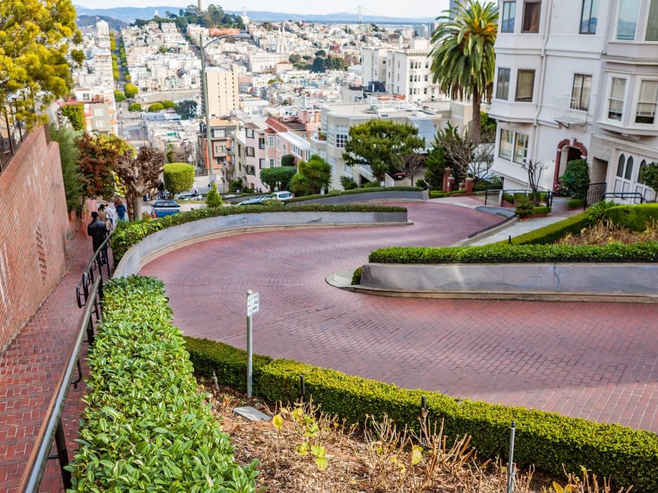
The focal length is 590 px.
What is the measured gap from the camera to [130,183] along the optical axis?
2458 centimetres

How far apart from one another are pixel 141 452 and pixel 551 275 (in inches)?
412

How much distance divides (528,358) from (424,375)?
1886mm

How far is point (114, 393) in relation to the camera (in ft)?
18.2

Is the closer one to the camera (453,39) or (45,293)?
(45,293)

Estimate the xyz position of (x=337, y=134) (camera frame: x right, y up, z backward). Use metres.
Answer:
(0.83, 11.50, -60.81)

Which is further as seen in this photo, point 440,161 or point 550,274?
point 440,161

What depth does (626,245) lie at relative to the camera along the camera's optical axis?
1253cm

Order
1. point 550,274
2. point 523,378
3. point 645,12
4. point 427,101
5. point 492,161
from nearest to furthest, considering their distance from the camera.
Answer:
point 523,378
point 550,274
point 645,12
point 492,161
point 427,101

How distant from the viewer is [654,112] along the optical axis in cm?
2212

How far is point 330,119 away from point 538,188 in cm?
3539

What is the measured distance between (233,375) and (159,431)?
435 centimetres

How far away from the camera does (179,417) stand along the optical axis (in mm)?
5064

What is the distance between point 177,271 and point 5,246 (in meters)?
6.56

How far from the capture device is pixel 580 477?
6.41m

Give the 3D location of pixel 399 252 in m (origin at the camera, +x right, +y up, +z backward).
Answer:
(1.71, -0.14, -14.38)

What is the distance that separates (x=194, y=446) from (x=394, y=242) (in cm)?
1748

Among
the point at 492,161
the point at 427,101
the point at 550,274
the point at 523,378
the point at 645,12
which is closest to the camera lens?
the point at 523,378

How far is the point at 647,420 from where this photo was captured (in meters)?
7.66

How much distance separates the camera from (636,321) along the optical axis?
11.2 m

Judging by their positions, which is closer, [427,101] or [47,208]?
[47,208]

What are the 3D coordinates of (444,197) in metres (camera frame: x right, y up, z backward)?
(6.45, 2.74, -33.01)

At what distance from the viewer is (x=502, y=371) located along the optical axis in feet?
31.1
